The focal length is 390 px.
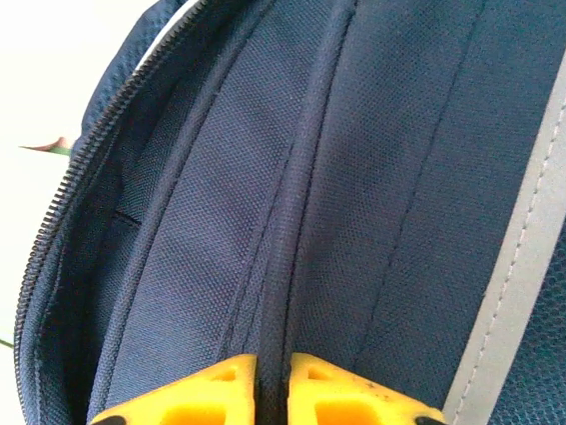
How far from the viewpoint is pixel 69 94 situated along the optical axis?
0.824 ft

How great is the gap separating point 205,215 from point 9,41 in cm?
25.9

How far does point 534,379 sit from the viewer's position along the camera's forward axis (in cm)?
9.9

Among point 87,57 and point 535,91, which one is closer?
point 535,91

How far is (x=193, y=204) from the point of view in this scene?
0.103m

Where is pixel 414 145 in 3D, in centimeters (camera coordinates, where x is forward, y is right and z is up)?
(10.2, 3.3, 1.7)

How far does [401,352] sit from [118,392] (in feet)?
0.249

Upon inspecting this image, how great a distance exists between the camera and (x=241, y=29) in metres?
0.107

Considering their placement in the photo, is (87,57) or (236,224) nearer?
(236,224)

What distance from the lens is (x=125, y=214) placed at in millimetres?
112

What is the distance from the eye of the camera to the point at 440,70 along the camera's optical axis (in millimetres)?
104

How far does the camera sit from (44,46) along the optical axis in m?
0.255

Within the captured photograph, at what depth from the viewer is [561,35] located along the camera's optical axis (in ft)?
0.347

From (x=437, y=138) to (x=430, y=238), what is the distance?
2.6 centimetres

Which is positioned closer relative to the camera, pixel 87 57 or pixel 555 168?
pixel 555 168

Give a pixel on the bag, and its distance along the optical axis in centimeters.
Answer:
[399,182], 10.0 centimeters

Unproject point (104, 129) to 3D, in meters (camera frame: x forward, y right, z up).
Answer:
(0.100, -0.046, 0.021)

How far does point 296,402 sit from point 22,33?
302mm
